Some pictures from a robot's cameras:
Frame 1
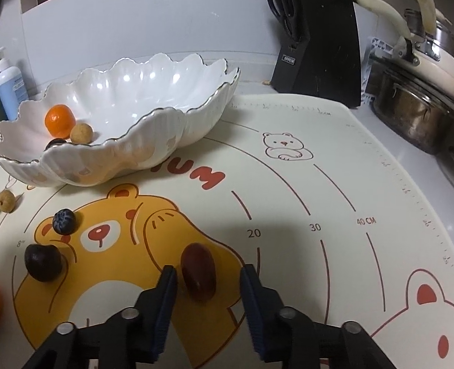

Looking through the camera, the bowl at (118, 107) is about 288 millimeters away.
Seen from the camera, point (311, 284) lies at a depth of 124 millimeters.
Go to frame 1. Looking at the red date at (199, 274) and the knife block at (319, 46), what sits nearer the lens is the red date.
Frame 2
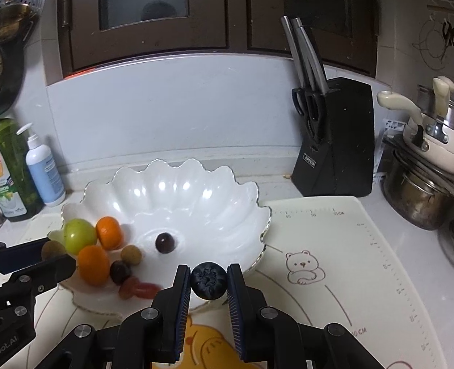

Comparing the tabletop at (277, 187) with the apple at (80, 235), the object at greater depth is the tabletop.
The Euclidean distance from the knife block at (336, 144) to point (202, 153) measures 259 millimeters.
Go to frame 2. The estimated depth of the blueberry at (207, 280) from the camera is 107 millimeters.
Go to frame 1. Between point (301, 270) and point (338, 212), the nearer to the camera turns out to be point (301, 270).
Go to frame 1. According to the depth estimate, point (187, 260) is 117 millimeters from the camera.
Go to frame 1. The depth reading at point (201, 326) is 102 millimeters.
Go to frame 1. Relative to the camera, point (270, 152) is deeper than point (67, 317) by 137 millimeters.
